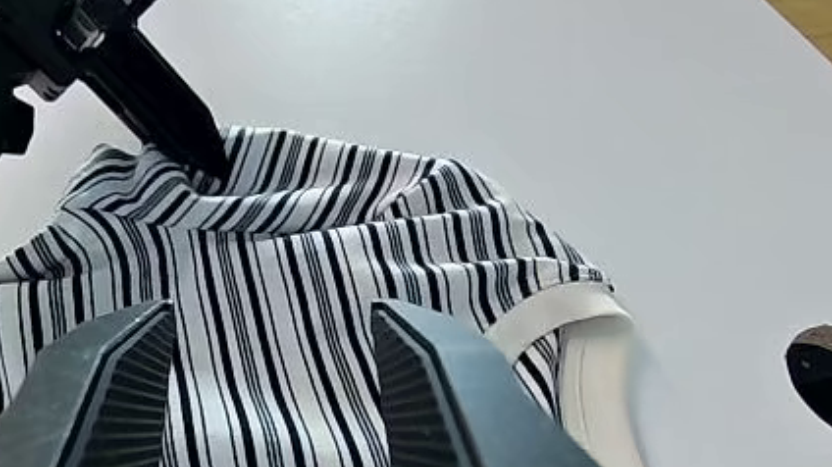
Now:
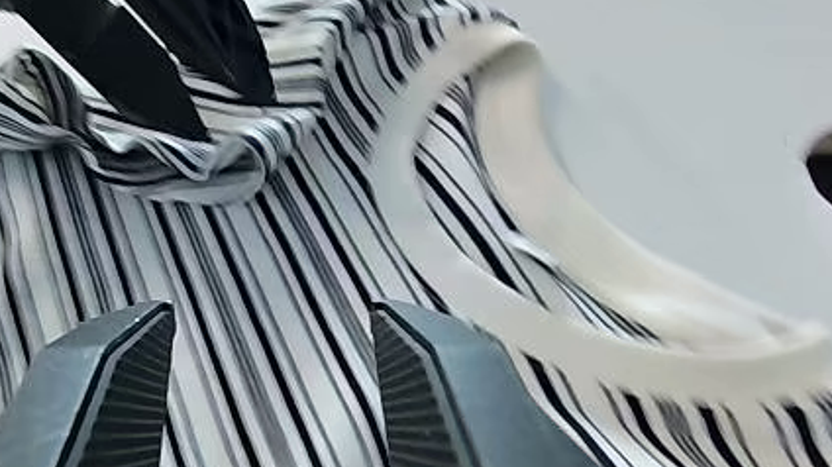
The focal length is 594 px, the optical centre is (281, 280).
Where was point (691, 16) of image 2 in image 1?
[704, 201]
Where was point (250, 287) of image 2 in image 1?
[283, 418]
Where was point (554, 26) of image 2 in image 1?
[578, 195]
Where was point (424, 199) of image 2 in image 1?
hidden
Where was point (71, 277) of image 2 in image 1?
hidden
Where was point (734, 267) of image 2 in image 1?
[720, 456]
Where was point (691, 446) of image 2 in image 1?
out of view
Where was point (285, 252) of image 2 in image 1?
[317, 387]
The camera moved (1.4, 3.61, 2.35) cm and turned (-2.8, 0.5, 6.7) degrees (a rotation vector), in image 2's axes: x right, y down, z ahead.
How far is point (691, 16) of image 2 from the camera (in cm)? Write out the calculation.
Same point in image 1: (704, 201)
Lens distortion: small
Without the rotation = (704, 201) rotated by (2.8, -0.5, -6.7) degrees = (687, 123)
Disparity in y = 123 - 16 = 107 px
Pixels from centre = 123 - 280 = -157 px
Depth = (focal length × move down - pixels from centre × move ahead) / disparity = (594 × 3.61 - (-157) × 2.35) / 107 = (2144.34 - (-368.95)) / 107 = 2513.29 / 107 = 23.5 cm
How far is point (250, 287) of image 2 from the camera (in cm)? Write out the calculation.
Same point in image 1: (283, 418)
Lens distortion: small
Without the rotation = (283, 418) rotated by (2.8, -0.5, -6.7) degrees = (292, 387)
Disparity in y = 387 - 287 = 100 px
Pixels from centre = 387 - 280 = 107 px
Depth = (focal length × move down - pixels from centre × move ahead) / disparity = (594 × 3.61 - 107 × 2.35) / 100 = (2144.34 - 251.45) / 100 = 1892.89 / 100 = 18.9 cm
